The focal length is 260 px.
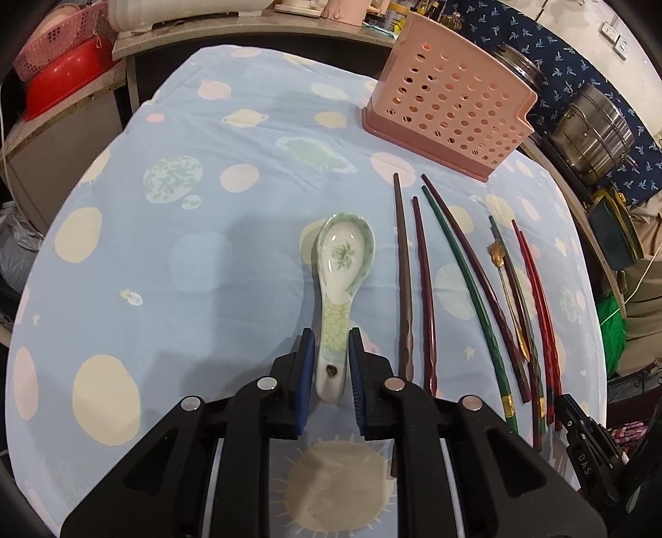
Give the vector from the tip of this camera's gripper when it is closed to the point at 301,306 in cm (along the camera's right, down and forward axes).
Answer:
(-1.6, -1.3, 1.2)

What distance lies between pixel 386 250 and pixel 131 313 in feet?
0.563

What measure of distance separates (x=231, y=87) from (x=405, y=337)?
0.310 m

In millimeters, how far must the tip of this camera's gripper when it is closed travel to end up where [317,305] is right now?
22

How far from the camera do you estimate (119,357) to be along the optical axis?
9.8 centimetres

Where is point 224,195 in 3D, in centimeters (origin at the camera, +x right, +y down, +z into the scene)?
(-7.4, -5.1, 16.2)

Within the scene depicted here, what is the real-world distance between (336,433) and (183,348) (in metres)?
0.092

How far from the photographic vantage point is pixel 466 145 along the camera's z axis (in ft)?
0.774

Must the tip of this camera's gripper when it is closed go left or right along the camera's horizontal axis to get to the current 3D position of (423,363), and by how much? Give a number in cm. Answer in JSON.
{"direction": "right", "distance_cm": 5.8}

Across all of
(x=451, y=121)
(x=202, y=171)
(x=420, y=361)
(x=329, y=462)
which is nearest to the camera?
(x=329, y=462)

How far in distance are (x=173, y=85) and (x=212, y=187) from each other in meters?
0.197

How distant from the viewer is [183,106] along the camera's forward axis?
0.194m

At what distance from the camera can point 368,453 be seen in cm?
11.1

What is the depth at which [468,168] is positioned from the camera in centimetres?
26.5

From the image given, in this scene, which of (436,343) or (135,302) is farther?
(436,343)

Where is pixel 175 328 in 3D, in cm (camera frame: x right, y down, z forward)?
(-8.4, 3.2, 11.7)

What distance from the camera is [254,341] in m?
0.126

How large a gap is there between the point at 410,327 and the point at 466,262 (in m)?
0.093

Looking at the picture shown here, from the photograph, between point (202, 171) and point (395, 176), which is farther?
point (395, 176)

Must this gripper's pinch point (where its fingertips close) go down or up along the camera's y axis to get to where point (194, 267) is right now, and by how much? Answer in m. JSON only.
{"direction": "up", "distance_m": 0.035}

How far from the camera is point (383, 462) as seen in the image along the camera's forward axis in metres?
0.110

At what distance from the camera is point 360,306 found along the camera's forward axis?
152 mm

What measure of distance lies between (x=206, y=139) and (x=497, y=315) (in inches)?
11.47

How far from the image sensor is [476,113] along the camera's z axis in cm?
19.4

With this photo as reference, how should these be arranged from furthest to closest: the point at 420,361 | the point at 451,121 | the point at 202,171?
the point at 451,121 → the point at 202,171 → the point at 420,361

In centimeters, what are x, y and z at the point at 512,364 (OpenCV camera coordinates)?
(15.2, 8.0, 16.3)

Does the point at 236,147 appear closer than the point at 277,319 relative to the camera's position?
No
